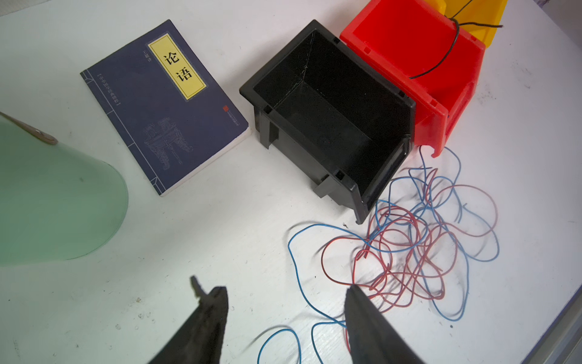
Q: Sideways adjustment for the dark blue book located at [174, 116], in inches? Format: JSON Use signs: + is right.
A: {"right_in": -5.4}
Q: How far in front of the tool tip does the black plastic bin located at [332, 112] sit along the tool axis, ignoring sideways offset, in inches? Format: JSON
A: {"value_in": 9.1}
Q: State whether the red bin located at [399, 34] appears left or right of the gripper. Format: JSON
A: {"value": "right"}
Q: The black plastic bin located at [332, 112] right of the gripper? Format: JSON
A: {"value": true}
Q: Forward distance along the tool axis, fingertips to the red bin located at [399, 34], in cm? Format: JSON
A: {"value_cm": 29.5}
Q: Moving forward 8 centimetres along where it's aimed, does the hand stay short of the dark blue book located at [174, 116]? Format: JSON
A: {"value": true}
